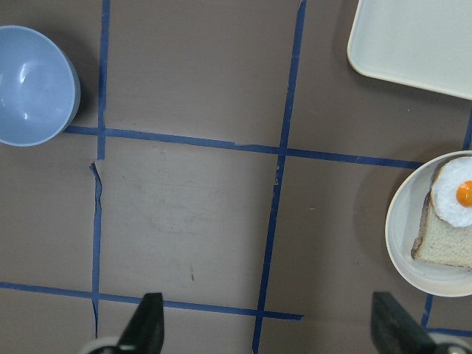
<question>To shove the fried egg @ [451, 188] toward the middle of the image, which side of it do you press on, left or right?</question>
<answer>right</answer>
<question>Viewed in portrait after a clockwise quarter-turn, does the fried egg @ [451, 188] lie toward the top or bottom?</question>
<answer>bottom</answer>
